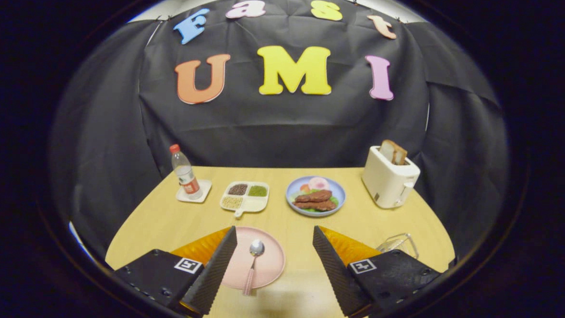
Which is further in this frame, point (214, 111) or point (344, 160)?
point (344, 160)

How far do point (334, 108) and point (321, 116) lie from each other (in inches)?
3.25

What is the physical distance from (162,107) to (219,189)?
66.4cm

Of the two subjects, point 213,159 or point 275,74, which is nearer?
point 275,74

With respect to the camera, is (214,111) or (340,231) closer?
(340,231)

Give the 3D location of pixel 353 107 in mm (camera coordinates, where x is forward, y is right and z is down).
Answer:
(677, 355, -295)

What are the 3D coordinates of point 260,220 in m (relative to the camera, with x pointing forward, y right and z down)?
(0.420, -0.065, 0.208)

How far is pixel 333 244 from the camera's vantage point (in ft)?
0.33

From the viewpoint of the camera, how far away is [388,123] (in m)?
0.70

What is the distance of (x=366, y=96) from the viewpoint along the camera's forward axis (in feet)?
2.11

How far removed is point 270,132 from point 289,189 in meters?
0.35

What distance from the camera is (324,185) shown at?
54.4 cm

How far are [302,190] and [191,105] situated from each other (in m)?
0.72

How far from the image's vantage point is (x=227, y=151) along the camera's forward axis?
0.78 metres

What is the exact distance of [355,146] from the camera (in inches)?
30.42

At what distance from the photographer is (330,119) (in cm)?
71.3

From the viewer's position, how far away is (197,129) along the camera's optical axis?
28.32 inches
